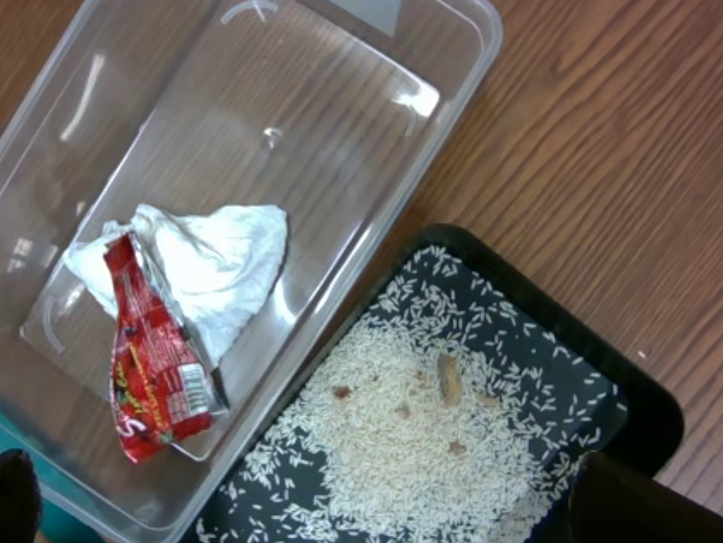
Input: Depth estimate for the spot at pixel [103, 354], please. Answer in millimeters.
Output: Approximately 359 millimeters
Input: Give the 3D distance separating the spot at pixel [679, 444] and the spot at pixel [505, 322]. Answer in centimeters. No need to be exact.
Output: Approximately 11 centimeters
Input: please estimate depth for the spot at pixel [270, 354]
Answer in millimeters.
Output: Approximately 360 millimeters
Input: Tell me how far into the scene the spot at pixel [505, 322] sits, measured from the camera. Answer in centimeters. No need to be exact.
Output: Approximately 36 centimeters
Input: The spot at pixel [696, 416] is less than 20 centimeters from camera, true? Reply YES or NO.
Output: NO
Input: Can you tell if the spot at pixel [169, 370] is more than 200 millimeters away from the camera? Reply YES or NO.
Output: YES
